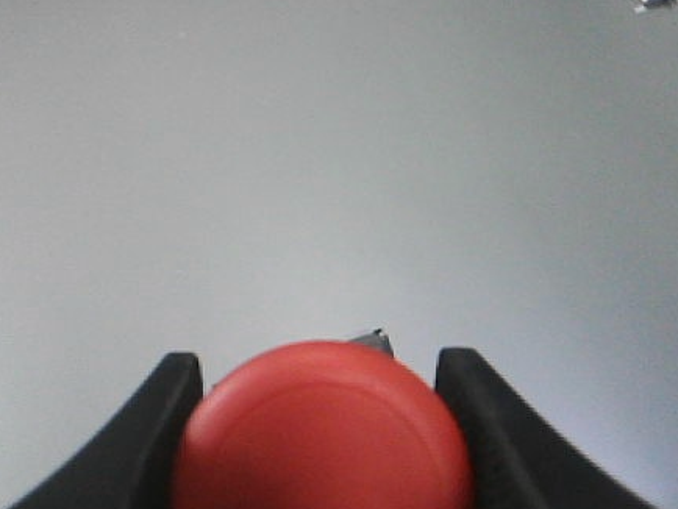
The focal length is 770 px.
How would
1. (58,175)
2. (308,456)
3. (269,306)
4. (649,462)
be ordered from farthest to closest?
(58,175), (269,306), (649,462), (308,456)

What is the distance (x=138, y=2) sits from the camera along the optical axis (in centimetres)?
159.6

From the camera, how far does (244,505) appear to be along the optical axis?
11.0 cm

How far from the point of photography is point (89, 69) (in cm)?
149.7

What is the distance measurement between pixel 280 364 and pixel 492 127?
53.22 inches

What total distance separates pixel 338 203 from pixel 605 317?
461mm

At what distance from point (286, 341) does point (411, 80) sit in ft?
1.958

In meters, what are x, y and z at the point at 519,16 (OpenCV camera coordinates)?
(0.365, -0.483, 1.566)

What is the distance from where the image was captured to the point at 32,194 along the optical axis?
4.403 feet

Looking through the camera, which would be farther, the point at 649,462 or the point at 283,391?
the point at 649,462

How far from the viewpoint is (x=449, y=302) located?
1.228m

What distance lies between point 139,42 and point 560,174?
0.851m

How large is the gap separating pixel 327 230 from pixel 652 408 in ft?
1.820

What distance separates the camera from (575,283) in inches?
48.99

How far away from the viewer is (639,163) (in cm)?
137.0

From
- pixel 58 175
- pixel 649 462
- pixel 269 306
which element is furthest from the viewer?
pixel 58 175

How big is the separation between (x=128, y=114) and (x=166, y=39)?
20.3cm

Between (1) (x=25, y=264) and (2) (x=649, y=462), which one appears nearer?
(2) (x=649, y=462)

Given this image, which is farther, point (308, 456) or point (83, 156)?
point (83, 156)

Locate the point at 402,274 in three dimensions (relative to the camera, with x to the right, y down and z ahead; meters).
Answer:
(0.101, 0.031, 1.254)

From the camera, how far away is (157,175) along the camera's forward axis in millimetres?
1360

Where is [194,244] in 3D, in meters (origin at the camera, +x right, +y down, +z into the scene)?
(-0.240, -0.017, 1.286)

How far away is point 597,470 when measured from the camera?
3.41 inches
